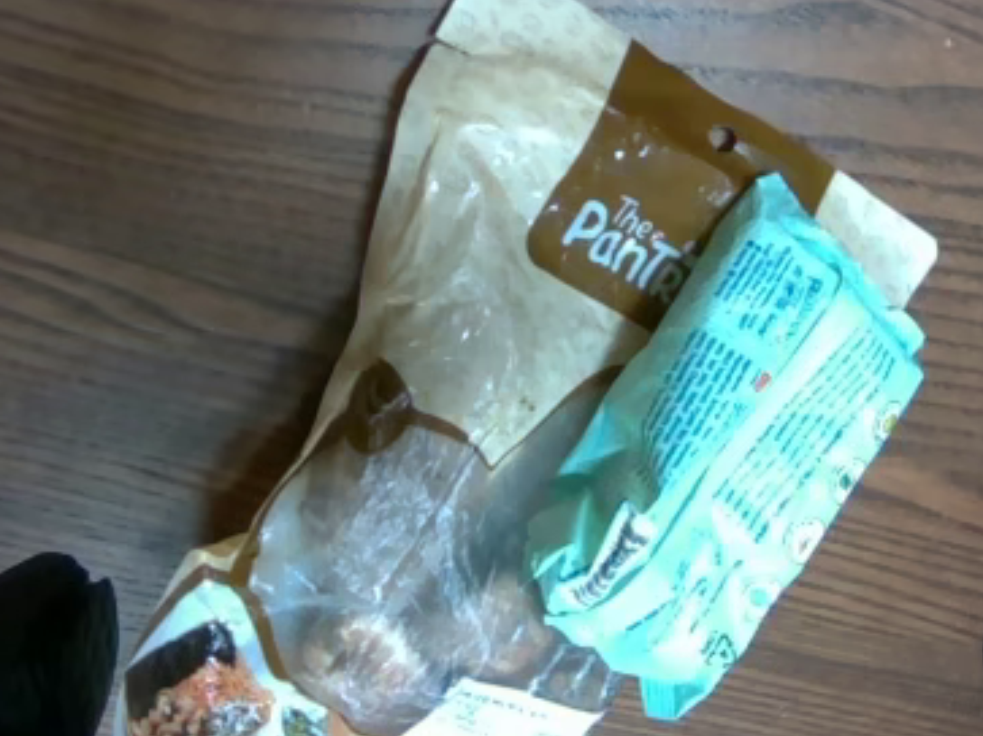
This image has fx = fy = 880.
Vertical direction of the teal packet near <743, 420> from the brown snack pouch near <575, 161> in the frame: down
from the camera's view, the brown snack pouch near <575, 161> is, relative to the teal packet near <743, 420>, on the left.
